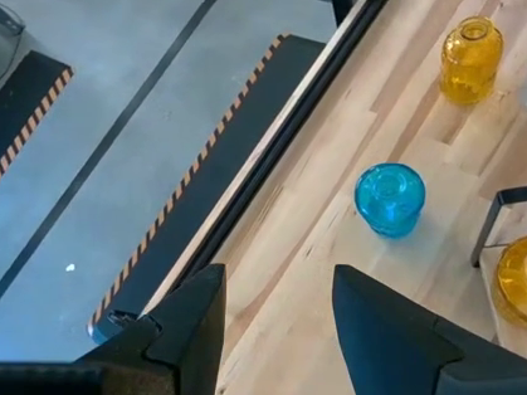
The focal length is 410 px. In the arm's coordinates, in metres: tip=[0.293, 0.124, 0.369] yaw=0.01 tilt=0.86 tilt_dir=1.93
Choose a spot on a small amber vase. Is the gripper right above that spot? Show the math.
Small amber vase: pixel (473, 44)
Going straight down, the gripper lands at: (392, 371)
Offset right in the picture ≈ 0.137 m
Offset up in the picture ≈ 0.315 m
Picture right, in the arm's axes = (cos(yaw), sin(yaw)) = (cos(0.01), sin(0.01)) = (1.000, 0.010)
Picture up, in the arm's axes = (-sin(yaw), cos(yaw)) = (-0.010, 1.000)
Move = offset right × picture right + offset up × picture up = 0.137 × (1.000, 0.010) + 0.315 × (-0.010, 1.000) = (0.134, 0.316) m
Goal = tip + move = (0.293, 0.124) + (0.134, 0.316) = (0.427, 0.440) m
Distance to move = √(0.134² + 0.316²) = 0.343 m
Lined up (within 0.02 m)? 0.343 ≥ 0.02, so no
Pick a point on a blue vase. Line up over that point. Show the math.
Blue vase: pixel (389, 190)
Going straight down, the gripper lands at: (392, 371)
Offset right in the picture ≈ 0.028 m
Offset up in the picture ≈ 0.163 m
Picture right, in the arm's axes = (cos(yaw), sin(yaw)) = (cos(0.01), sin(0.01)) = (1.000, 0.010)
Picture up, in the arm's axes = (-sin(yaw), cos(yaw)) = (-0.010, 1.000)
Move = offset right × picture right + offset up × picture up = 0.028 × (1.000, 0.010) + 0.163 × (-0.010, 1.000) = (0.026, 0.163) m
Goal = tip + move = (0.293, 0.124) + (0.026, 0.163) = (0.319, 0.287) m
Distance to move = √(0.026² + 0.163²) = 0.165 m
Lined up already (within 0.02 m)? 0.165 ≥ 0.02, so no
